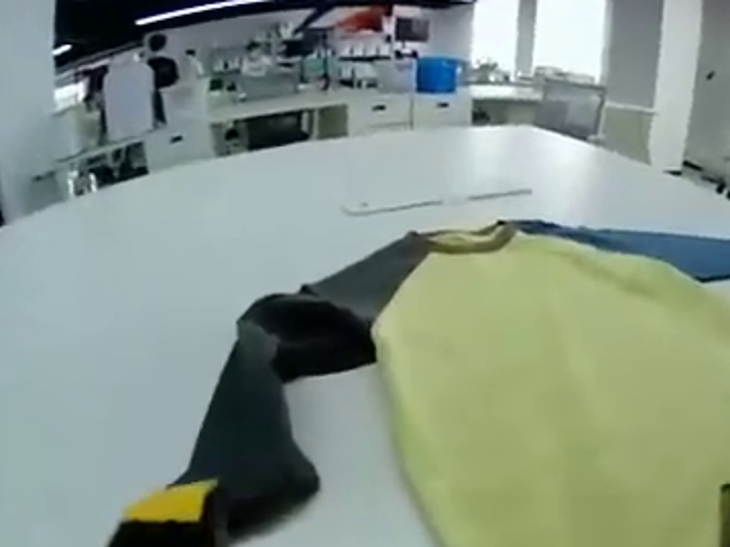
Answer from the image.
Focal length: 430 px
Question: distance from camera to the yellow garment at [594, 403]?
Answer: Depth: 23.9 centimetres.

Question: I want to know how far the spot at [249, 430] is from the camera.
Answer: 23.7 centimetres.

Question: I'd like the distance from the camera to the spot at [651, 289].
Answer: Roughly 34.8 centimetres from the viewpoint.

Question: i need the depth for the spot at [381, 271]
Answer: It's about 41.3 centimetres away.

Question: As seen in the photo, which lies farther from the camera: the spot at [594, 369] or the spot at [208, 27]?
Answer: The spot at [208, 27] is further away.

